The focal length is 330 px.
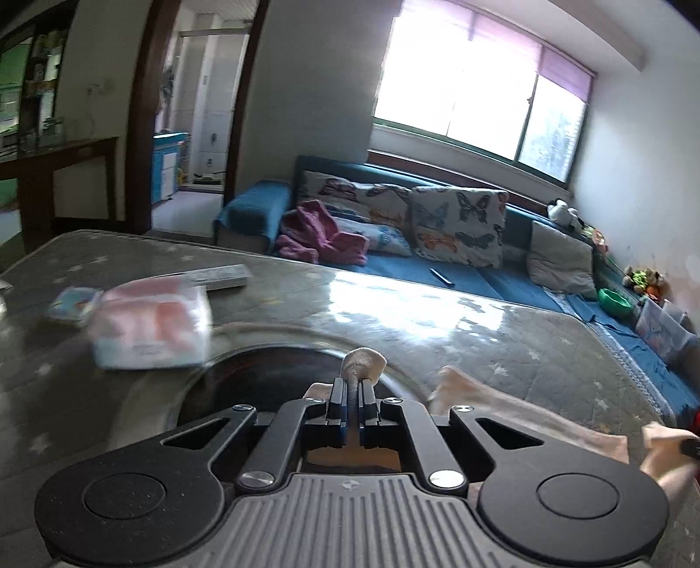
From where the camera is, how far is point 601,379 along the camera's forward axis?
430 mm

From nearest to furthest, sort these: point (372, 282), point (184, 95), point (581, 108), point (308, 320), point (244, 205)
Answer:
point (308, 320)
point (372, 282)
point (244, 205)
point (581, 108)
point (184, 95)

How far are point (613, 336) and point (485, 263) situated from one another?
0.898 m

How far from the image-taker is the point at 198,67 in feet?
9.264

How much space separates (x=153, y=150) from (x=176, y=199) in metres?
1.124

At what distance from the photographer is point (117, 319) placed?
0.250 meters

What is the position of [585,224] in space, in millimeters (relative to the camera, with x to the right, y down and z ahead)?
(1939, -697, 2112)

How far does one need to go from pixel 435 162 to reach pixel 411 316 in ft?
7.591

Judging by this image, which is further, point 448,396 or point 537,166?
point 537,166

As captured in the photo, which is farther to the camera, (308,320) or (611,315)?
(611,315)

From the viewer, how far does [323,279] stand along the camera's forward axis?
0.523 m

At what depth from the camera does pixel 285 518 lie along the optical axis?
1.92 inches

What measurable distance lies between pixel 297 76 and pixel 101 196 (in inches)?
61.83

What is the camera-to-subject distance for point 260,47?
4.596ft

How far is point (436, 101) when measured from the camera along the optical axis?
2.250 m

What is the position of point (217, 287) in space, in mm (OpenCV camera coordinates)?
(-187, -30, 431)

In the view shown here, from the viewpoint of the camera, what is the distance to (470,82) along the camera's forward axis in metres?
2.146
